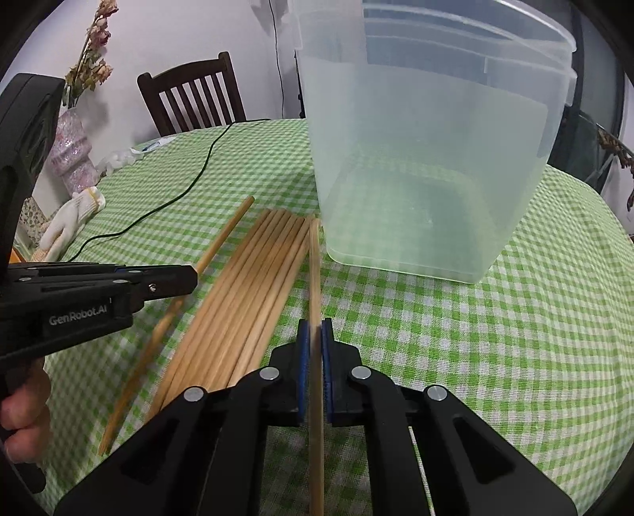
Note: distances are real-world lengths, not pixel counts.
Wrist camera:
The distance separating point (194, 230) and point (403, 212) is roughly eight inches.
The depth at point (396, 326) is five inches.
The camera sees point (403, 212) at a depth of five inches.
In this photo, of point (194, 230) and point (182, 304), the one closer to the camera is point (182, 304).
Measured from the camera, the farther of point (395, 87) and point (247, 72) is point (247, 72).
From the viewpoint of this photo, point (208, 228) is nine inches away.
